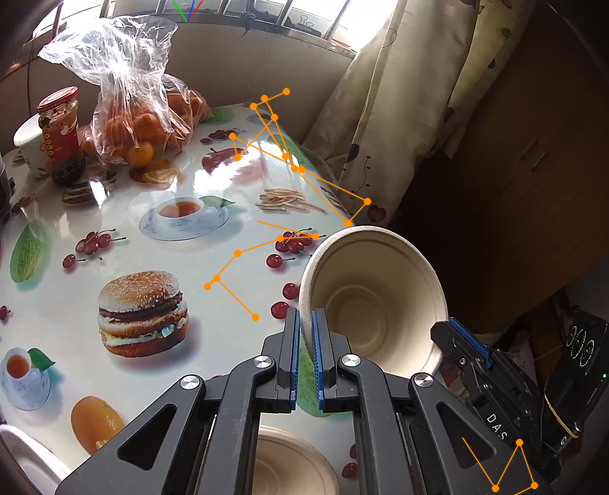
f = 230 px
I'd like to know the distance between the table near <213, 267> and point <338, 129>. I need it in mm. ~529 mm
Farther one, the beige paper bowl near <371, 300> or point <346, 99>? point <346, 99>
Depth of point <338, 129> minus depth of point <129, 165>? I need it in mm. ~315 mm
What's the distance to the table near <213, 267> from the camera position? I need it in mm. ~231 mm
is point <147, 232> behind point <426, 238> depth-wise nope
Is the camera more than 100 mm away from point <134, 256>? yep
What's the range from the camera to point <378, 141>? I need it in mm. ~412 mm
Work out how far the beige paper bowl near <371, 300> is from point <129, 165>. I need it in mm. ~363 mm
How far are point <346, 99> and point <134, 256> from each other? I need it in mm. ~581 mm
